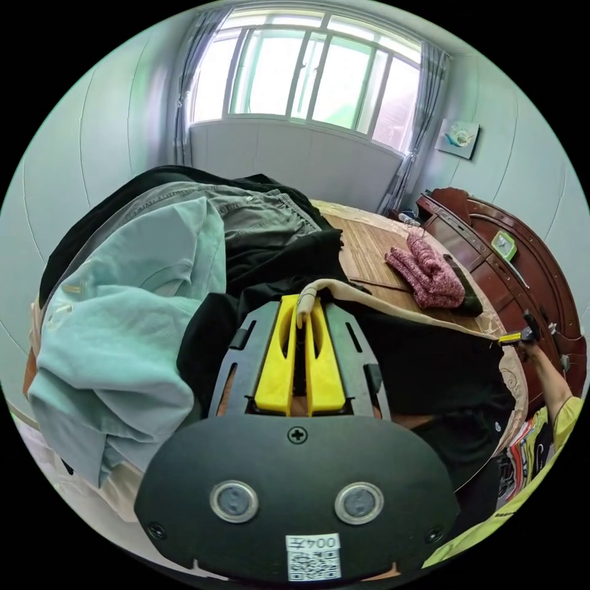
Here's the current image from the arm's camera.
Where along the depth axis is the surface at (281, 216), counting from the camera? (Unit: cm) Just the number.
44.9

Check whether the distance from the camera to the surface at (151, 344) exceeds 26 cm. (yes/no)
no

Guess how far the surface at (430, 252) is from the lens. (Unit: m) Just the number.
0.594

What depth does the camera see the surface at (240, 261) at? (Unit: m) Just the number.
0.333

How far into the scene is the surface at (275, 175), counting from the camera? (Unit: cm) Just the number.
167.1

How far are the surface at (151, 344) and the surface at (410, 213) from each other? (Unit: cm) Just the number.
230.9

